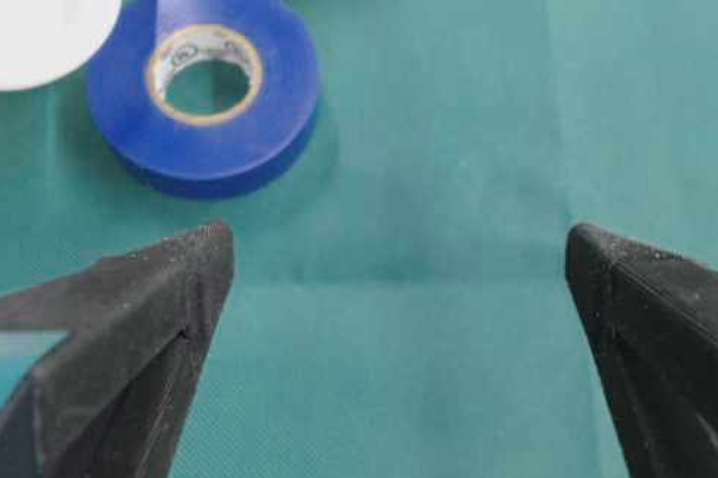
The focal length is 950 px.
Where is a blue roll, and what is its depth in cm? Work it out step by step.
Position in the image: (190, 21)
Endpoints: (88, 88), (319, 88)
Apparent size = 319 − 88 = 231 px
True size ≈ 7.4 cm
Depth = focal length × true size / apparent size = 950 × 7.4 / 231 = 30.4 cm
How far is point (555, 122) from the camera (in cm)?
32.8
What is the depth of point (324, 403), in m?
0.29
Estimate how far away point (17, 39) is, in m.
0.33
